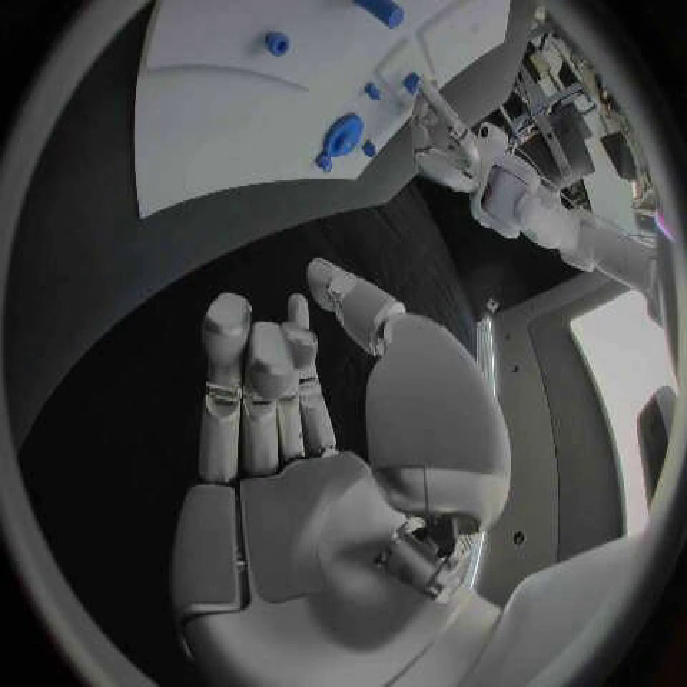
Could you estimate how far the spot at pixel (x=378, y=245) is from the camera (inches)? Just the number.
50.0
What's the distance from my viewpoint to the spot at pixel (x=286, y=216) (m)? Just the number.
0.329
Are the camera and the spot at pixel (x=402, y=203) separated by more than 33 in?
Yes.
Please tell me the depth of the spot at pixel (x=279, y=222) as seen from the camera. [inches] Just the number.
12.9
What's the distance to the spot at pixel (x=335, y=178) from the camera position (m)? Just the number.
0.313
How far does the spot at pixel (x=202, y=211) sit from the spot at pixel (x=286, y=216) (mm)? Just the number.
187
